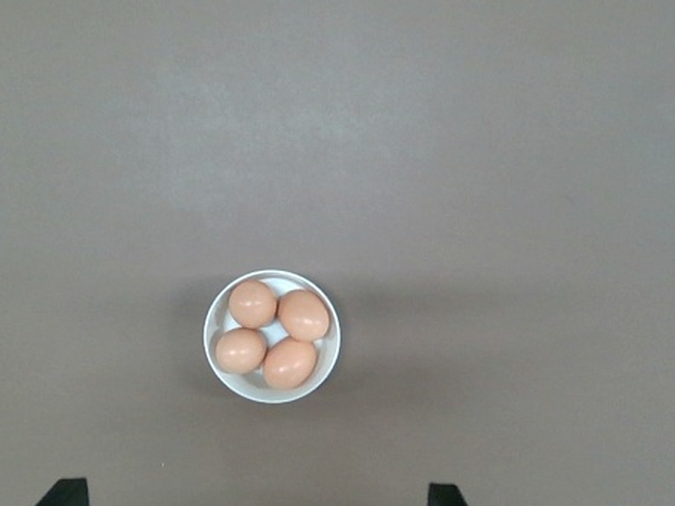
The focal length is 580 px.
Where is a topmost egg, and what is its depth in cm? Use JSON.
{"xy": [253, 304], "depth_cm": 49.3}
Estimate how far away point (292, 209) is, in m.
0.533
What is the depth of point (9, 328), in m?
0.550
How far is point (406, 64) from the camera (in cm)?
51.4
